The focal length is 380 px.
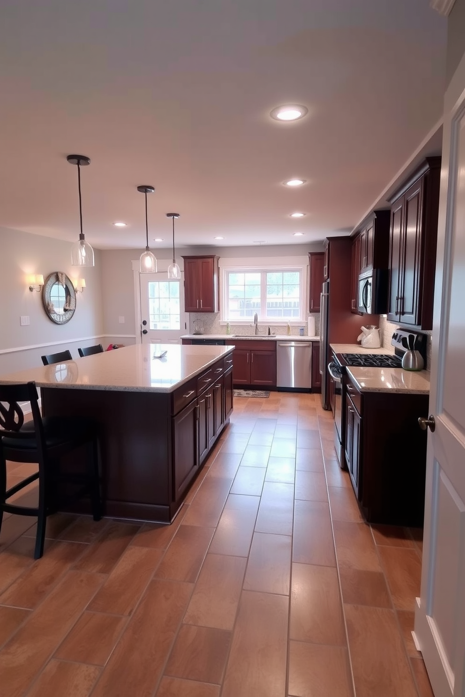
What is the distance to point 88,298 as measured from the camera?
6547 millimetres

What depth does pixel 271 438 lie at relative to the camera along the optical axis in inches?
158

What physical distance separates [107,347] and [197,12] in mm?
6157

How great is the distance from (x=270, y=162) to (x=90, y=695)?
9.57ft

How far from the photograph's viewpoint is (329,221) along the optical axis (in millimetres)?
4520

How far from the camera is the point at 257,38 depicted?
4.58 feet

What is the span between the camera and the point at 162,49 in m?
1.46

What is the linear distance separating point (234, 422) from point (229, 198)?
252 cm

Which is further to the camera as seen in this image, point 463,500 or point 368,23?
point 368,23

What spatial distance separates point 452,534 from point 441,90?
1844 millimetres

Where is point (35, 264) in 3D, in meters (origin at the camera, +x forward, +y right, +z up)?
(5.24, -2.72, 1.15)

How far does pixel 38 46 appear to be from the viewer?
143cm

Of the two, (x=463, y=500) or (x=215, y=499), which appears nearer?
(x=463, y=500)

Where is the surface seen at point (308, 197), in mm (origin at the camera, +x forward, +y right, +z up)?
(3510, 699, 1392)

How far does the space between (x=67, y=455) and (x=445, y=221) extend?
8.33 feet

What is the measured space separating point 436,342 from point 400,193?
2.09 metres

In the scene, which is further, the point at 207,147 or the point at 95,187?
the point at 95,187

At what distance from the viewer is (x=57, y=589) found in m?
1.87

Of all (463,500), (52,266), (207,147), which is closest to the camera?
(463,500)

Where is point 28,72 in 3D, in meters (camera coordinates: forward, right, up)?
(1.59, -0.85, 1.16)

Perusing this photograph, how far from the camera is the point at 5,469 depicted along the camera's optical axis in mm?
2252

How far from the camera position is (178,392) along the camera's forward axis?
252cm

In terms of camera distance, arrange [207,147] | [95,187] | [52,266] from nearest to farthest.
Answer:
[207,147] → [95,187] → [52,266]
